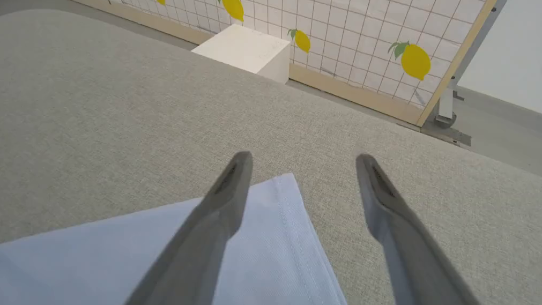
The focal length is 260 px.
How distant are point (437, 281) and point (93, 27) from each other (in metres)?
0.54

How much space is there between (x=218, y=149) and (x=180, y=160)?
0.04 meters

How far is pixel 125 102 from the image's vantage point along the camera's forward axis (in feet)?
0.98

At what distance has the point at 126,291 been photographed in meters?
0.18

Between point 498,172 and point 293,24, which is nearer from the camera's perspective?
point 498,172

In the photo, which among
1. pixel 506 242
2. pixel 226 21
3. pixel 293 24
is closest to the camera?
pixel 506 242

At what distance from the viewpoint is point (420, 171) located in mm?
253

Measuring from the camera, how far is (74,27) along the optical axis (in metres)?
0.42

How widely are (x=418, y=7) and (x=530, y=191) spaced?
0.52 metres

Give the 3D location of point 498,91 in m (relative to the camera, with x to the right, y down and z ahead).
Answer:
(0.739, -0.196, 0.769)

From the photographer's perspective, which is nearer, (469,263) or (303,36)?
(469,263)

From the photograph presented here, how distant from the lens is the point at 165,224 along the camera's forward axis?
208 millimetres

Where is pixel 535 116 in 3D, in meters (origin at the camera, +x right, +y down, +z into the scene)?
(0.864, -0.116, 0.761)

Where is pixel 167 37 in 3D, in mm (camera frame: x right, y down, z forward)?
(-429, -480, 1104)

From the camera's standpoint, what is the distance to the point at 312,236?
0.669 ft

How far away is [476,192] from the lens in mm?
239

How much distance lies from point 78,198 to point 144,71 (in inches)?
7.25

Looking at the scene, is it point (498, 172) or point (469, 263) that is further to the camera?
point (498, 172)

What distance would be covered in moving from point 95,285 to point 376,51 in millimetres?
766

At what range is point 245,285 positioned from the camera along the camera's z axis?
7.18 inches

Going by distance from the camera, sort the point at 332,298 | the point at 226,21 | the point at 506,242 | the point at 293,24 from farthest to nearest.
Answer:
1. the point at 226,21
2. the point at 293,24
3. the point at 506,242
4. the point at 332,298

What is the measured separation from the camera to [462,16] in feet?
1.78

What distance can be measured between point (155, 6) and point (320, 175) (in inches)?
43.71
